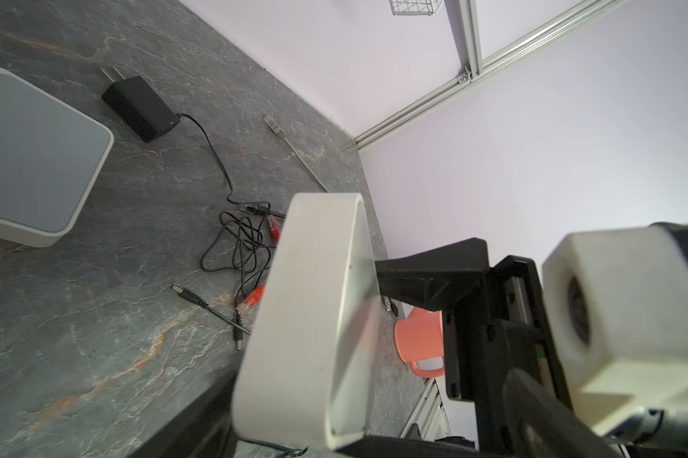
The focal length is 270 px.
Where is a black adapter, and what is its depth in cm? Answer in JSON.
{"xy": [131, 96], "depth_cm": 25.5}
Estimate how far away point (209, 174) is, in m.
0.33
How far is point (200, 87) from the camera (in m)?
0.37
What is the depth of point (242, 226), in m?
0.35
